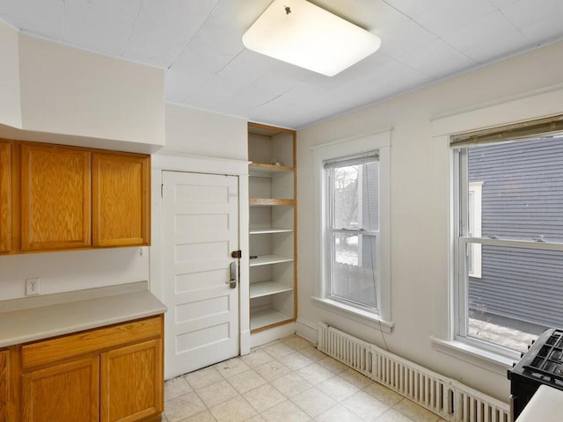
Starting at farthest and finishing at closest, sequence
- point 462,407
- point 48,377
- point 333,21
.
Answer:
1. point 462,407
2. point 48,377
3. point 333,21

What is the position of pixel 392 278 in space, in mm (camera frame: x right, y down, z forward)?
(1020, 617, 2666)

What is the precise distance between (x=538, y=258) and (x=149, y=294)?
294 centimetres

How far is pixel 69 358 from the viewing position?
180cm

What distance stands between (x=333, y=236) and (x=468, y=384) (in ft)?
5.81

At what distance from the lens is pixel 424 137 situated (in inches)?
95.1

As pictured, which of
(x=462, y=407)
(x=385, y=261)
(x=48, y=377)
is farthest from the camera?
(x=385, y=261)

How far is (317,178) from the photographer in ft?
11.2

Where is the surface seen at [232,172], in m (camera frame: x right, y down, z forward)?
(-0.53, -0.41, 3.14)

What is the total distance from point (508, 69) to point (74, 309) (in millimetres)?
3452

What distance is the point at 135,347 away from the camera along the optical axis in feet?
6.66

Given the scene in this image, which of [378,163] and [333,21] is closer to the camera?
[333,21]

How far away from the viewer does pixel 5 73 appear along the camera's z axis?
163 centimetres

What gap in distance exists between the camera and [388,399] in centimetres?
243

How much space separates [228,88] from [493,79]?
1.98 meters

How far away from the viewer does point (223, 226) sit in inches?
122

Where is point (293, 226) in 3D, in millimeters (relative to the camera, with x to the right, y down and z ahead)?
(153, 198, 3744)

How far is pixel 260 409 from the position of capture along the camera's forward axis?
234 centimetres

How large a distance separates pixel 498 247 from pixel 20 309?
3.48 m

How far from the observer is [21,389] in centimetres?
168

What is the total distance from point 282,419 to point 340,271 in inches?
62.0

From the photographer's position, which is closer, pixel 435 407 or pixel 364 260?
pixel 435 407
